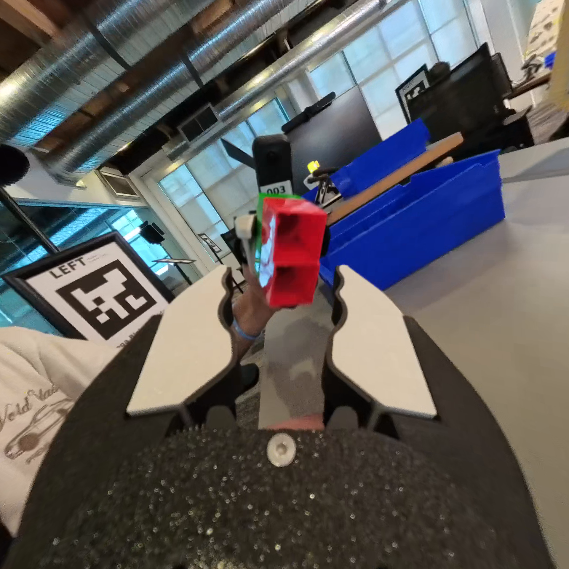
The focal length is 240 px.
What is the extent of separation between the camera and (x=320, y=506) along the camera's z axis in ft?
0.137

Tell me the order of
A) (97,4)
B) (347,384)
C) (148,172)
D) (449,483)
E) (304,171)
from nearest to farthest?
1. (449,483)
2. (347,384)
3. (97,4)
4. (304,171)
5. (148,172)

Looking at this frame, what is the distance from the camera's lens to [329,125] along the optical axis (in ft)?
11.991

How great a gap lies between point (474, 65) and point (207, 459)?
207.2 cm

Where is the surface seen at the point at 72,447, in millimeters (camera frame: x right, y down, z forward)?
(-47, 36, 53)

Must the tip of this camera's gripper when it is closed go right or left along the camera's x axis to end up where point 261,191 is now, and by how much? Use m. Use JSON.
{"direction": "left", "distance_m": 0.029}

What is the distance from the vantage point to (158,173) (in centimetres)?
451.3

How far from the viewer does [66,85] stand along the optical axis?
6.968 ft

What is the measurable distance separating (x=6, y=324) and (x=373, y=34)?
7482 mm

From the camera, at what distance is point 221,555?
1.46 inches

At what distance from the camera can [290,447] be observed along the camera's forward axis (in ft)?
0.166

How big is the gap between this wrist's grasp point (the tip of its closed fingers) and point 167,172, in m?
5.366

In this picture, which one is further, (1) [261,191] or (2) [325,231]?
(1) [261,191]

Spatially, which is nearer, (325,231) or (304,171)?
(325,231)

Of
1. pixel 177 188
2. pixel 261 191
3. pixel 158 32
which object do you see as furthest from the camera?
pixel 177 188

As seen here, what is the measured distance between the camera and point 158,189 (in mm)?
4622

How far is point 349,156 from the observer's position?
381.5 cm

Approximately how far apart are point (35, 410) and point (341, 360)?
402 millimetres

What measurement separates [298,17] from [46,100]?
348.9cm

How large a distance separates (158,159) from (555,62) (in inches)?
205.34

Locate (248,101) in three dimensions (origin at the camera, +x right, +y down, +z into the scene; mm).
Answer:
(-597, -3028, 3957)

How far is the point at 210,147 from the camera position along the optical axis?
467.8cm

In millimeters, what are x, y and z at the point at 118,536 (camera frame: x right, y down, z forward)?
(-27, 41, 39)

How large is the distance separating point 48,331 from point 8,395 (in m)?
4.209

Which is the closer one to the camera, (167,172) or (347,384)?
(347,384)

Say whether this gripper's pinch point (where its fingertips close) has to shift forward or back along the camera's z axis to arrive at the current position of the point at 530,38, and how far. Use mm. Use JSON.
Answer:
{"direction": "forward", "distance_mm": 2177}

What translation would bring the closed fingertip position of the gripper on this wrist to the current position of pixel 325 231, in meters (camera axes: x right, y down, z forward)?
(0.039, -0.040, 0.082)
